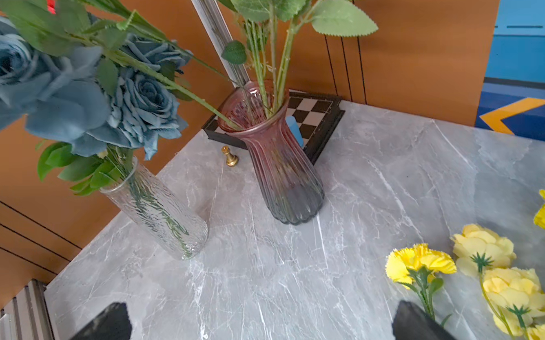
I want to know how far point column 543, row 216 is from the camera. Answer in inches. 12.3
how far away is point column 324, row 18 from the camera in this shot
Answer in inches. 9.5
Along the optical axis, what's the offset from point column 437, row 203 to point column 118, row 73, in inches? -5.8
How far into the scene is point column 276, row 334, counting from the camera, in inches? 15.1
